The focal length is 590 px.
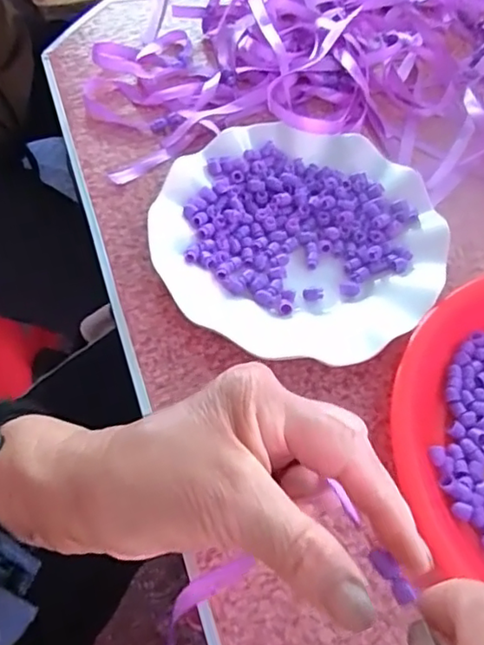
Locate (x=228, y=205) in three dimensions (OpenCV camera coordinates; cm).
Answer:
(-0.9, -7.7, 38.3)

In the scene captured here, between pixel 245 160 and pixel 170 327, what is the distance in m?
0.130

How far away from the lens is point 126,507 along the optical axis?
21.4 cm

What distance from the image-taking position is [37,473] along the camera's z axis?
22.8 centimetres

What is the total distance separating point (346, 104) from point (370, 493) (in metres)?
0.332

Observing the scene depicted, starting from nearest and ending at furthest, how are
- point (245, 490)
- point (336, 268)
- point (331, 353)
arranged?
1. point (245, 490)
2. point (331, 353)
3. point (336, 268)

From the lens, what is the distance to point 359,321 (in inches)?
13.72

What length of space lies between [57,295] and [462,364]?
1.585 feet

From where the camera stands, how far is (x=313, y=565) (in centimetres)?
21.1

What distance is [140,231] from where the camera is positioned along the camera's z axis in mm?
388

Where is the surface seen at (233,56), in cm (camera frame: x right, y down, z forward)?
(-0.7, -21.8, 47.1)

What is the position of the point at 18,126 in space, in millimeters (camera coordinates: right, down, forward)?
(-244, -216, 642)

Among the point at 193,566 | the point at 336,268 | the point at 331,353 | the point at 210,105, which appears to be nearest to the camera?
the point at 193,566

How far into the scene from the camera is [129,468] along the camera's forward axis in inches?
8.63

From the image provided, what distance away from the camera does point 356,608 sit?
211 millimetres

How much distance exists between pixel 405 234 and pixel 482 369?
98mm

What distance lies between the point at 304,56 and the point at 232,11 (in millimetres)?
93

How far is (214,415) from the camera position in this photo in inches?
8.81

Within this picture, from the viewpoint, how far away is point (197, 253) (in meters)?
0.361

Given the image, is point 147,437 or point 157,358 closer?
point 147,437

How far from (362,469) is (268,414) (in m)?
0.041

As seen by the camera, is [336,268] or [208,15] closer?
[336,268]
